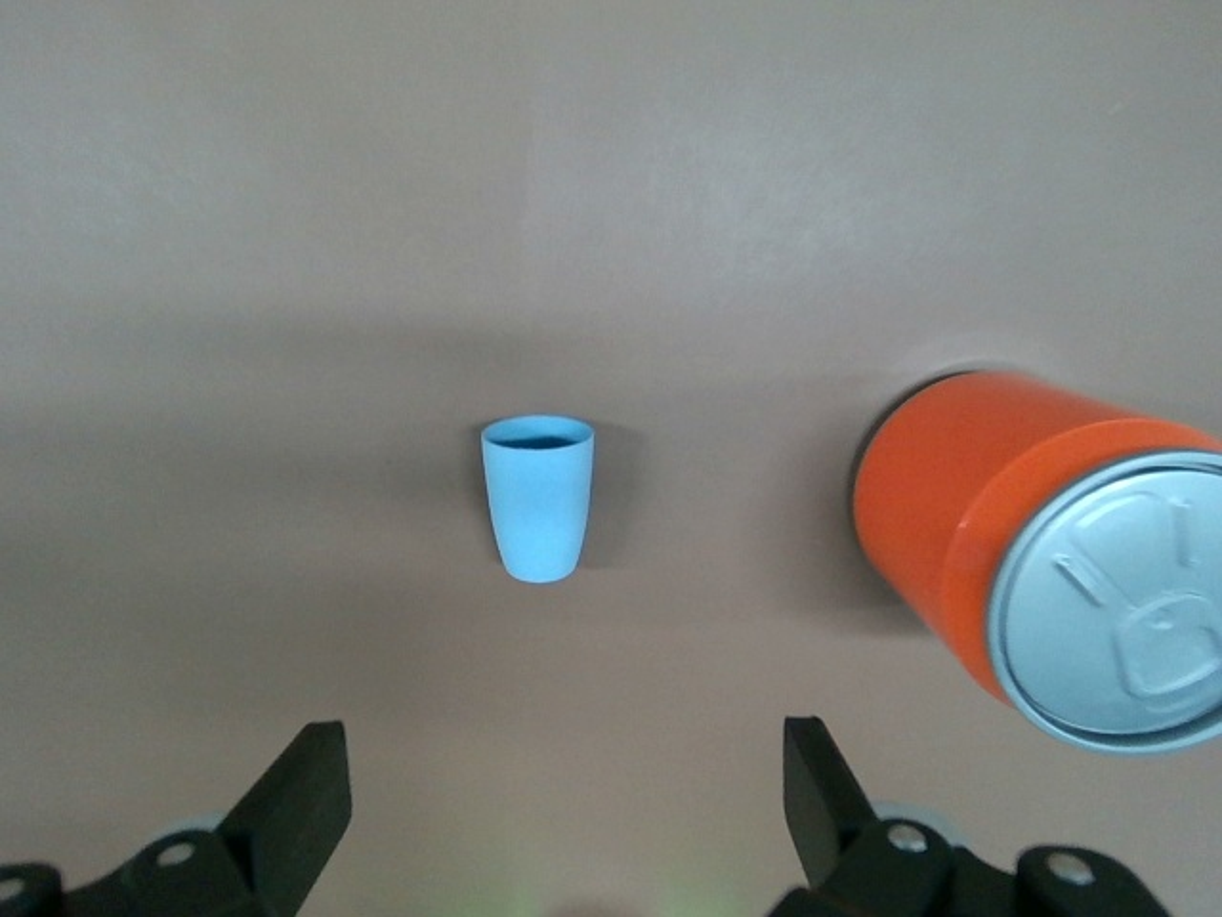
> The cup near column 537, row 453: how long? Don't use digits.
Twelve centimetres
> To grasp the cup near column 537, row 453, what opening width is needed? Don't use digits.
Seven centimetres
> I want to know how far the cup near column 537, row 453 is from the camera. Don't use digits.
Forty-nine centimetres
